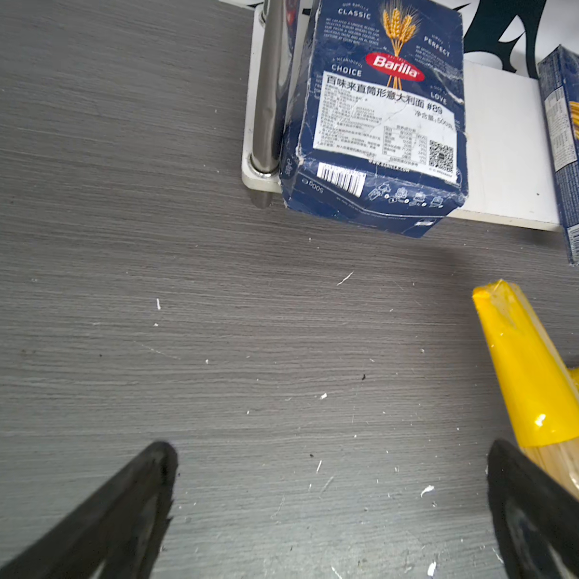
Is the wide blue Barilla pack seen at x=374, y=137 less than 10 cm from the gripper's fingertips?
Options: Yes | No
No

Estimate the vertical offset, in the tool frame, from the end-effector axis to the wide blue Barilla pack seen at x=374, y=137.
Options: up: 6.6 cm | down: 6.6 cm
up: 6.6 cm

